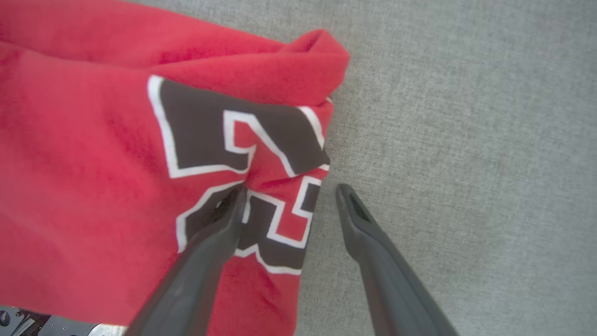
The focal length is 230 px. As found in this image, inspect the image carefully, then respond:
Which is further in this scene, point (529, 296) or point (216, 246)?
point (529, 296)

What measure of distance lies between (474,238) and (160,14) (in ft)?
0.565

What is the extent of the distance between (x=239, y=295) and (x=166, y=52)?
0.114 metres

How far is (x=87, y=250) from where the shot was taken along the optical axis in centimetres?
10.0

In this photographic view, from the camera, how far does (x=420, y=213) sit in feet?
0.343

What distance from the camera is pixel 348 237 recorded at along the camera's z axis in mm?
87

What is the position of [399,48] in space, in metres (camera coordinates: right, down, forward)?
(0.042, -0.057, 0.096)

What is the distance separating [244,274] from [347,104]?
3.63 inches

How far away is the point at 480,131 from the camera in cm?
10.0

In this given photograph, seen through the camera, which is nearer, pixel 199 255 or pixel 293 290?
pixel 199 255

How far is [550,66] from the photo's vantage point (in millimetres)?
98

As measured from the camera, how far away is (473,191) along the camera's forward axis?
0.103m

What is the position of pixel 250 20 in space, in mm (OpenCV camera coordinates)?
(-21, -68, 94)

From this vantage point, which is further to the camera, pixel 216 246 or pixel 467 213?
pixel 467 213

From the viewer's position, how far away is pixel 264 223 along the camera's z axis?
0.332 ft

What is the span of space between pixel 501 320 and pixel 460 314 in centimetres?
2.3

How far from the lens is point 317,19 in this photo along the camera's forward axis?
9.4 cm
